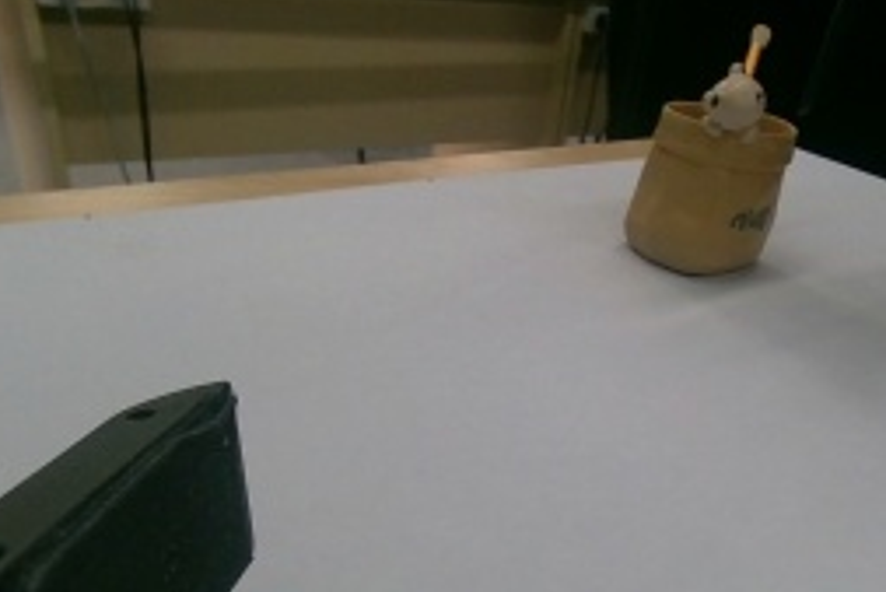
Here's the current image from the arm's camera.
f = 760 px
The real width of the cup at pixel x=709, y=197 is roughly 2.7 inches.
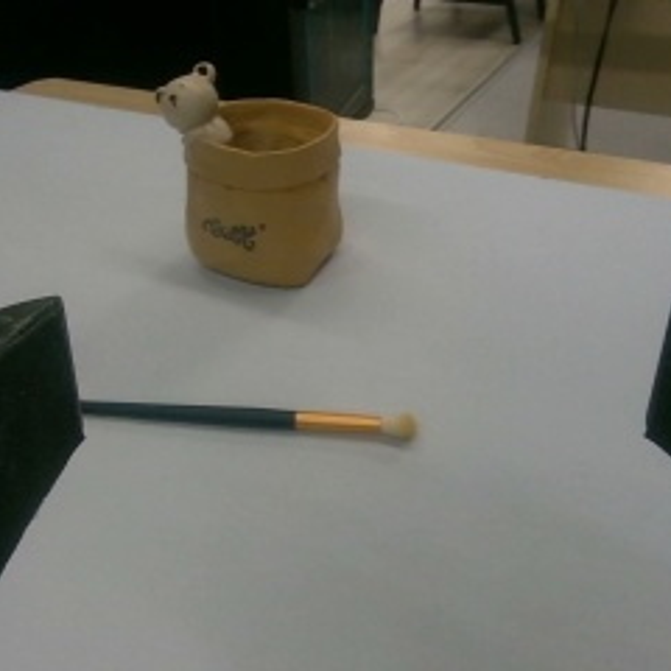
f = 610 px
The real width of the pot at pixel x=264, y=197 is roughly 3.0 inches.
